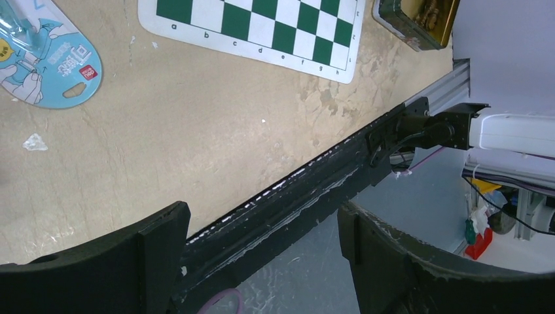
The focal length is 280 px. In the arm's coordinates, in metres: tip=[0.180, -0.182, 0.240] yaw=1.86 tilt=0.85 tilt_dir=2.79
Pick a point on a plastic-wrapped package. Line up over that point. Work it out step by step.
Plastic-wrapped package: pixel (51, 67)
Going straight down, the gripper lands at: (165, 150)
Gap right in the image ~ -0.097 m
Gap up in the image ~ 0.088 m
Image right, in the arm's axes = (cos(yaw), sin(yaw)) = (cos(1.86), sin(1.86)) = (-0.285, 0.958)
Image up, in the arm's axes = (-sin(yaw), cos(yaw)) = (-0.958, -0.285)
Move = gap right * image right + gap up * image up = -0.097 * (-0.285, 0.958) + 0.088 * (-0.958, -0.285) = (-0.057, -0.118) m
New position = tip + move = (0.180, -0.182) + (-0.057, -0.118) = (0.123, -0.300) m
Length of the move = sqrt((-0.057)**2 + (-0.118)**2) = 0.131 m
Lined up to begin with (within 0.02 m)? 0.131 >= 0.02, so no
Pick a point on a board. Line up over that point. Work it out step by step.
Board: pixel (295, 34)
Going straight down, the gripper lands at: (165, 150)
Gap right in the image ~ 0.186 m
Gap up in the image ~ 0.155 m
Image right, in the arm's axes = (cos(yaw), sin(yaw)) = (cos(1.86), sin(1.86)) = (-0.285, 0.958)
Image up, in the arm's axes = (-sin(yaw), cos(yaw)) = (-0.958, -0.285)
Move = gap right * image right + gap up * image up = 0.186 * (-0.285, 0.958) + 0.155 * (-0.958, -0.285) = (-0.201, 0.134) m
New position = tip + move = (0.180, -0.182) + (-0.201, 0.134) = (-0.021, -0.048) m
Length of the move = sqrt((-0.201)**2 + 0.134**2) = 0.242 m
Lined up to begin with (within 0.02 m)? 0.242 >= 0.02, so no
